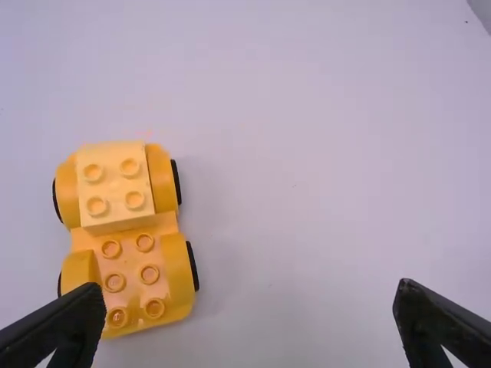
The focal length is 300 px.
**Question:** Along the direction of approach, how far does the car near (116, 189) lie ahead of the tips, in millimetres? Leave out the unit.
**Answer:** 52

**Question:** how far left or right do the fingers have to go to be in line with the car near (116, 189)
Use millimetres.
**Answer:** left: 60

